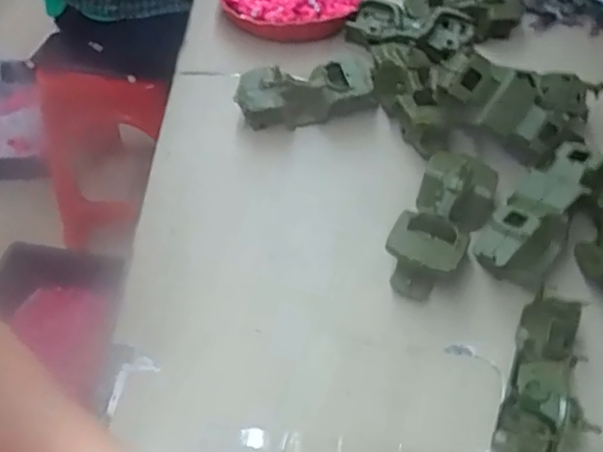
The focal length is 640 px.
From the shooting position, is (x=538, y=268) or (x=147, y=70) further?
(x=147, y=70)

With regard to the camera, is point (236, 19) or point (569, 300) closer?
point (569, 300)

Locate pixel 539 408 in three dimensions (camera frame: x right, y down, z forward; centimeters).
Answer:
(21.3, 16.3, 57.5)

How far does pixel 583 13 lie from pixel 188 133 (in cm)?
62.9

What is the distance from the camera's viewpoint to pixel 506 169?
0.748 meters

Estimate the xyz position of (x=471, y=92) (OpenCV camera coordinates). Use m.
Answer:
(0.203, -0.158, 0.752)

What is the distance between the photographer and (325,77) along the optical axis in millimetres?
819

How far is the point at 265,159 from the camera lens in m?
0.808

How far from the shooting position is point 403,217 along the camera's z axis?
2.241 feet

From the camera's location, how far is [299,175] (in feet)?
2.539

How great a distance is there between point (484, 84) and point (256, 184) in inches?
11.57

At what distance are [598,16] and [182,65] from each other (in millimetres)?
634

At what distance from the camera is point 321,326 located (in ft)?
2.176

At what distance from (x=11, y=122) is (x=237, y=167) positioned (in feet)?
3.886

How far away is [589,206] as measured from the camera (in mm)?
683

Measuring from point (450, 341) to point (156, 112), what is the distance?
83.8 cm

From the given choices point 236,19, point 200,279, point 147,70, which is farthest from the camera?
point 147,70

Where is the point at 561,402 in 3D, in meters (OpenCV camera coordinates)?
(0.233, 0.158, 0.574)

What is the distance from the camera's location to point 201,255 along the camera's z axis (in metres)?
0.715

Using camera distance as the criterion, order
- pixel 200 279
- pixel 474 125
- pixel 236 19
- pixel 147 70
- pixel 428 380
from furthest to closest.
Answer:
pixel 147 70, pixel 236 19, pixel 474 125, pixel 200 279, pixel 428 380

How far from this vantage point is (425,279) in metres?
0.679

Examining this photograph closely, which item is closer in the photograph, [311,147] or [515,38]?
[311,147]

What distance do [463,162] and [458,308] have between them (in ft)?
0.542
